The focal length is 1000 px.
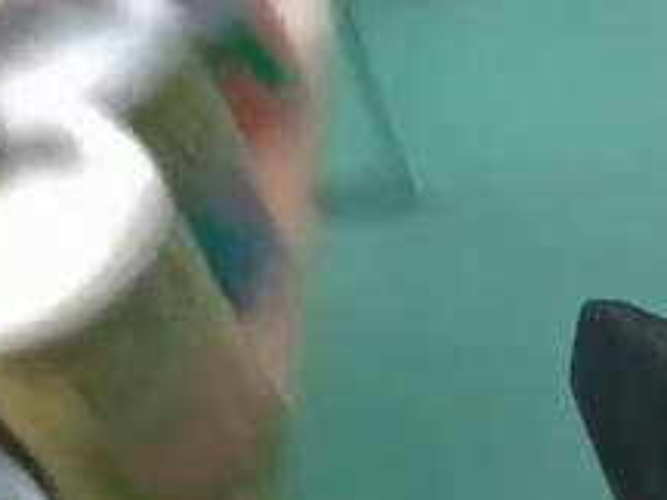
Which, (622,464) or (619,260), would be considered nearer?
(622,464)

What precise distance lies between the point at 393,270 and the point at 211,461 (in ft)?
0.874

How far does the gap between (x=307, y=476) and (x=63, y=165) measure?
247mm

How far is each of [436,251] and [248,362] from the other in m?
0.261

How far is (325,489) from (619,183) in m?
0.206

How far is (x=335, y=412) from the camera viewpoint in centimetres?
46.8

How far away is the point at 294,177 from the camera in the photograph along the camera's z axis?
1.182 feet

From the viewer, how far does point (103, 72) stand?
0.265 m

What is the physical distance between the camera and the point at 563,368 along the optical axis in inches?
17.95

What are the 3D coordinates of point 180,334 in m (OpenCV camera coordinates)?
(-0.035, 0.019, 0.228)

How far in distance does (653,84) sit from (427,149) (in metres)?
0.116

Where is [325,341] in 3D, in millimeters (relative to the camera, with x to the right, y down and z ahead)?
(-6, 43, 497)

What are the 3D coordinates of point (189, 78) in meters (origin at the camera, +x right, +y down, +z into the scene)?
(-0.039, -0.047, 0.269)

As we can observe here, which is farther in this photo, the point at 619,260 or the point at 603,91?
the point at 603,91

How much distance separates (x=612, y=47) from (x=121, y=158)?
1.354 feet

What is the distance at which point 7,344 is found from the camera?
0.201 meters

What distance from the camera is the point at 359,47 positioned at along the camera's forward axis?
643 mm

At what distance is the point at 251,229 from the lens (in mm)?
306

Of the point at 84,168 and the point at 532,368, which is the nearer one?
the point at 84,168

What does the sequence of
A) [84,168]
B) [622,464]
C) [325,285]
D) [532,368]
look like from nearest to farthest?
1. [622,464]
2. [84,168]
3. [532,368]
4. [325,285]

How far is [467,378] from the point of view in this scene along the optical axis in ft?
1.521

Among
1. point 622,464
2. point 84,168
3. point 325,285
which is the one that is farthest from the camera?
point 325,285

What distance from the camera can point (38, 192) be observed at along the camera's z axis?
0.234m
